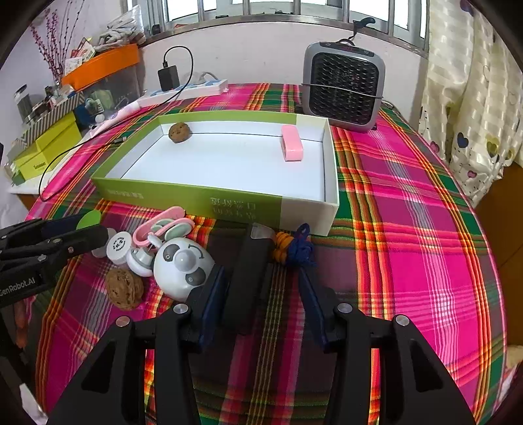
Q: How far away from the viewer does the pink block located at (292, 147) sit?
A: About 0.191 metres.
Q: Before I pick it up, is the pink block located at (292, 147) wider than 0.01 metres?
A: yes
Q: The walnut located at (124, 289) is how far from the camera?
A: I'd say 0.100 metres.
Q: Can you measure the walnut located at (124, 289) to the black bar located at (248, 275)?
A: Looks like 0.080 metres.
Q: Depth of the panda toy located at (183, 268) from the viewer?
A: Maybe 0.113 metres.
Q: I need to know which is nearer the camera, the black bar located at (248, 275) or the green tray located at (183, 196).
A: the black bar
